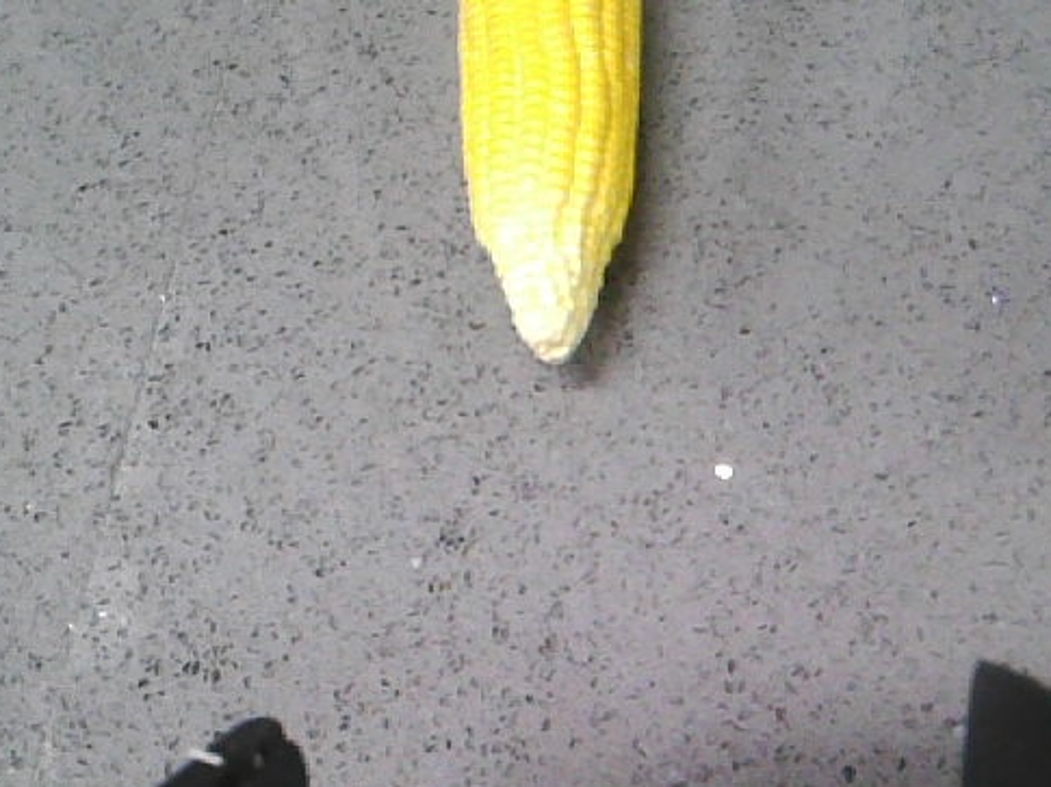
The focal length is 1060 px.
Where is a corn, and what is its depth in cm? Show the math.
Location: (549, 66)
Edges: (469, 182), (631, 182)
Span in the image = 631 - 469 = 162 px
Actual span ~ 4.0 cm
Depth = focal length * actual span / span in the image = 1060 * 4.0 / 162 = 26.2 cm
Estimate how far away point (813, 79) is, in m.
0.32
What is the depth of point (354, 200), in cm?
30.2
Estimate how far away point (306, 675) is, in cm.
24.2
